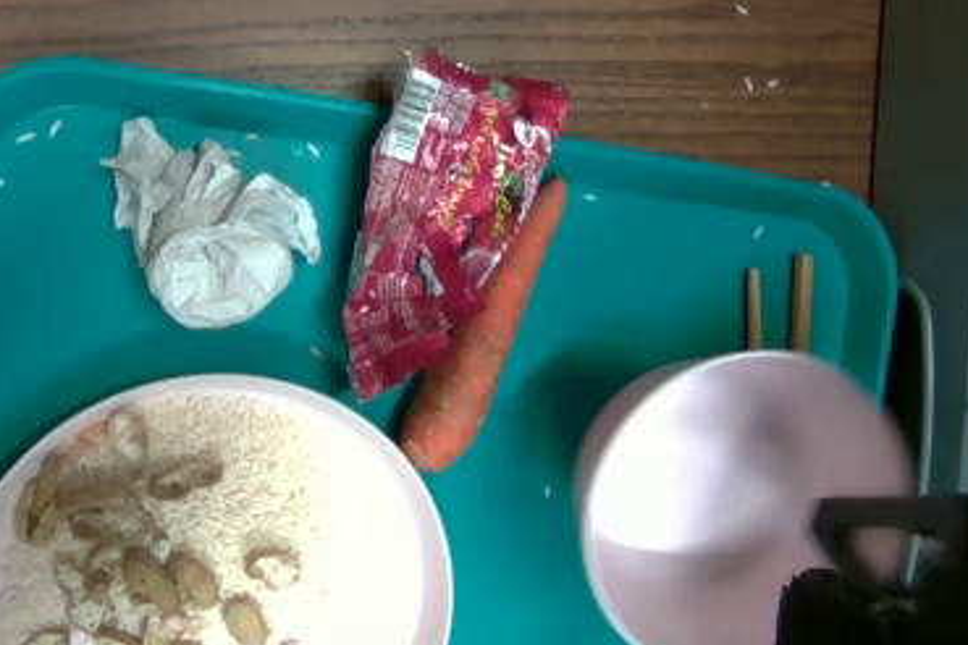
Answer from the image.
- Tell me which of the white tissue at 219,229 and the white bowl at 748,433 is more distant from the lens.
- The white bowl is deeper.
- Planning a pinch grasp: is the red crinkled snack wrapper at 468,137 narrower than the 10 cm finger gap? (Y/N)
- Y
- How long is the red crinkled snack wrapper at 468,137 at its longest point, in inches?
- It's about 5.0 in long.
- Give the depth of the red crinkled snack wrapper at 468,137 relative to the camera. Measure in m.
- I'd say 0.317 m.
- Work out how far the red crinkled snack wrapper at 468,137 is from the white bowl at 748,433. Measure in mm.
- My estimate is 166 mm.
